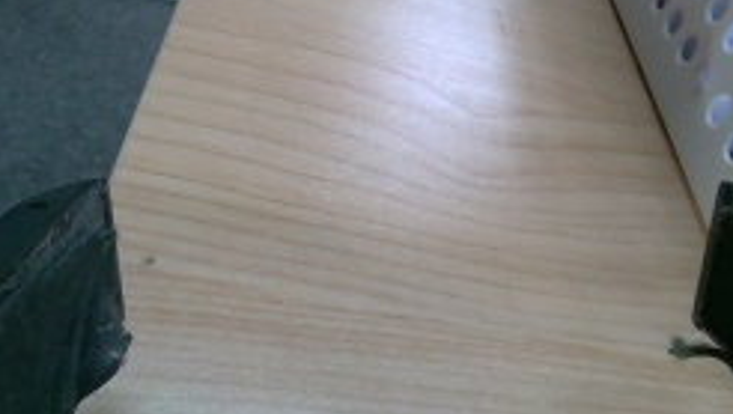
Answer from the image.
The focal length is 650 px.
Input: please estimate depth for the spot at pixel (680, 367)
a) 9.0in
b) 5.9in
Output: b) 5.9in
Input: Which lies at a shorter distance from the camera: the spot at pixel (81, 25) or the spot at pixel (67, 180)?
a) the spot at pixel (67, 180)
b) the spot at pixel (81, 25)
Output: a) the spot at pixel (67, 180)
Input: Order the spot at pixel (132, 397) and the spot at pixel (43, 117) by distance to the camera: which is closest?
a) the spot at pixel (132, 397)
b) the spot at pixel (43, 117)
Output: a) the spot at pixel (132, 397)
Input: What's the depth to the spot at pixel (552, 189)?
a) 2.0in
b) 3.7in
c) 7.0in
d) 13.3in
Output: c) 7.0in
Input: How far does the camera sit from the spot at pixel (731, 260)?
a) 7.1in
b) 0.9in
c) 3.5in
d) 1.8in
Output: c) 3.5in
